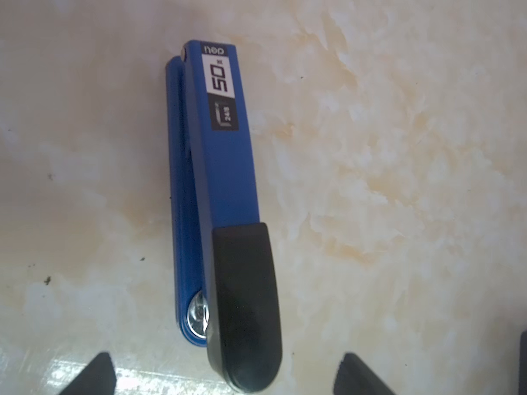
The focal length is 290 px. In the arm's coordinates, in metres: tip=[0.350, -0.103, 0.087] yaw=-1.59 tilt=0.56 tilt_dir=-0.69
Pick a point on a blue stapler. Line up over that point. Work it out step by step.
Blue stapler: pixel (214, 196)
Spot straight below the gripper: (172, 295)
Offset right in the picture ≈ 0.009 m
Offset up in the picture ≈ 0.052 m
Picture right, in the arm's axes = (cos(yaw), sin(yaw)) = (cos(-1.59), sin(-1.59)) = (-0.019, -1.000)
Picture up, in the arm's axes = (-sin(yaw), cos(yaw)) = (1.000, -0.019)
Move = offset right * picture right + offset up * picture up = 0.009 * (-0.019, -1.000) + 0.052 * (1.000, -0.019) = (0.052, -0.010) m
New position = tip + move = (0.350, -0.103) + (0.052, -0.010) = (0.402, -0.113) m
Length of the move = sqrt(0.052^2 + (-0.010)^2) = 0.053 m
Already lined up (within 0.02 m)? 0.053 >= 0.02, so no
